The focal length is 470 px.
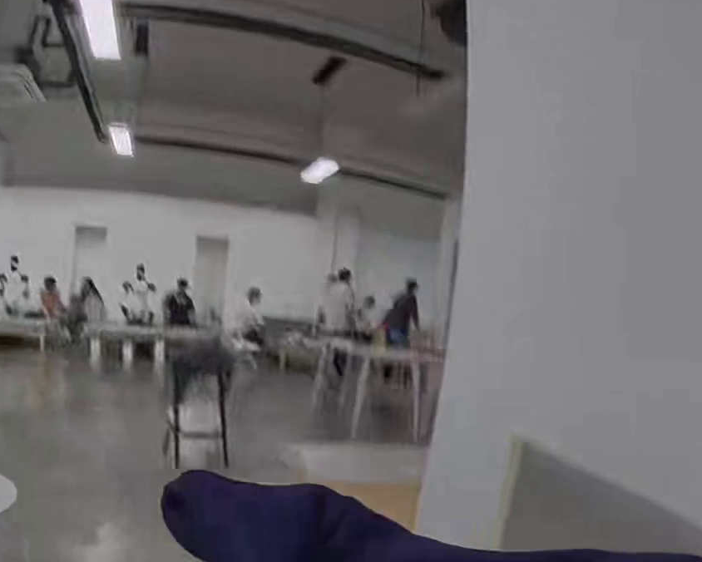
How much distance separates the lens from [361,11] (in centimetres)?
552.1

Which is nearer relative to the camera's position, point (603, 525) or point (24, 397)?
point (603, 525)

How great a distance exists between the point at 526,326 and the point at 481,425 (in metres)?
0.301

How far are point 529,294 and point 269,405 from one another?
4.080 metres

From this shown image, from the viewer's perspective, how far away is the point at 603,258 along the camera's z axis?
951mm

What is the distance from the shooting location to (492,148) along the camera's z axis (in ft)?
4.502

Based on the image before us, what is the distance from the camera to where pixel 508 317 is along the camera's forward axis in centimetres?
121.4

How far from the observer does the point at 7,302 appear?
565.1 centimetres

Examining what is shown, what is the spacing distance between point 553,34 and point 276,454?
10.131ft

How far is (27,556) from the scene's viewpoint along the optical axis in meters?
1.349

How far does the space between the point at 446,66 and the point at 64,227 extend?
547.6 cm

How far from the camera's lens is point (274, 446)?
3460mm

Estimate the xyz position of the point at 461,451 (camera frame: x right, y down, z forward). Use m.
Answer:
(0.327, 0.468, 1.274)

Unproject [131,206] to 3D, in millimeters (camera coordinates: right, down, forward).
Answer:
(-3132, -1208, 6447)

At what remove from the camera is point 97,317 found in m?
6.156

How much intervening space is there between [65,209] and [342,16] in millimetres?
4642

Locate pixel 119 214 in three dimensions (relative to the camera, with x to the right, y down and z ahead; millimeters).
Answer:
(-3304, -1092, 6371)

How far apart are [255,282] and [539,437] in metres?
6.276

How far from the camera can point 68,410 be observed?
3.420 meters

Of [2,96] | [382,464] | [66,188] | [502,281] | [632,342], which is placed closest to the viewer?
[632,342]

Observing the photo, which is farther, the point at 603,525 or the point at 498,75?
the point at 498,75

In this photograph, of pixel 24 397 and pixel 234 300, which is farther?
pixel 234 300

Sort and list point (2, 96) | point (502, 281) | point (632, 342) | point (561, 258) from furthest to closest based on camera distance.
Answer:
point (2, 96), point (502, 281), point (561, 258), point (632, 342)
